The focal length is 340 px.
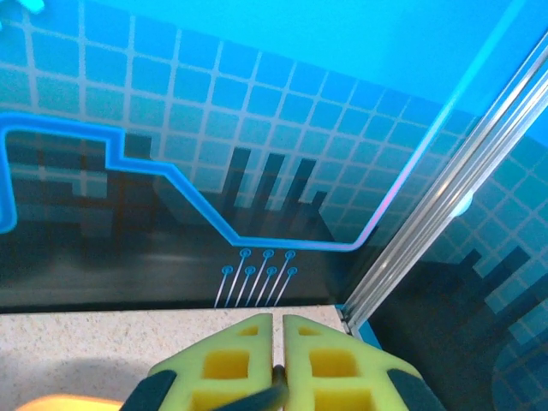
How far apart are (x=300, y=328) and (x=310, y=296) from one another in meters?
0.558

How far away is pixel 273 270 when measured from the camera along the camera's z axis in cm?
54.1

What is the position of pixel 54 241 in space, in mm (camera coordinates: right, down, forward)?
(-264, 39, 397)

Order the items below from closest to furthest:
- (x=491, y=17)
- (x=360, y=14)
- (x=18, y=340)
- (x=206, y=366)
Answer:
1. (x=206, y=366)
2. (x=360, y=14)
3. (x=491, y=17)
4. (x=18, y=340)

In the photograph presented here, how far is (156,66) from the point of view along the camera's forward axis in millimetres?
304

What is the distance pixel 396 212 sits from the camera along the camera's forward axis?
0.519m

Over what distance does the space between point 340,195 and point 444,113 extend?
16.6 cm

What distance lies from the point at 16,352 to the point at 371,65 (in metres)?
0.539

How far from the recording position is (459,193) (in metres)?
0.472

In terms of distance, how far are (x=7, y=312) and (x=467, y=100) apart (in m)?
0.659

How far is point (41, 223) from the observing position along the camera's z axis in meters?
0.377

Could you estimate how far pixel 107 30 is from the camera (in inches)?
10.90

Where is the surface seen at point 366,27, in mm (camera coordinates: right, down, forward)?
(89, -177, 326)

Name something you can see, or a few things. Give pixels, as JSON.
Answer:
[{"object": "black cable", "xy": [276, 381]}]

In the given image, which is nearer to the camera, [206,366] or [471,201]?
[206,366]

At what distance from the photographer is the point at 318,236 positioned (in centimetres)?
51.3

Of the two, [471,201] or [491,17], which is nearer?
[491,17]

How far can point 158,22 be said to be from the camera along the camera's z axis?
0.926 ft
